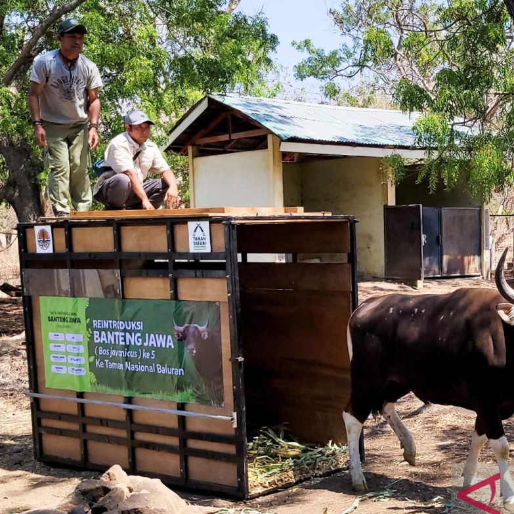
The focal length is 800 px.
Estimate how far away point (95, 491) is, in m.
5.08
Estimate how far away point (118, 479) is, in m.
5.22
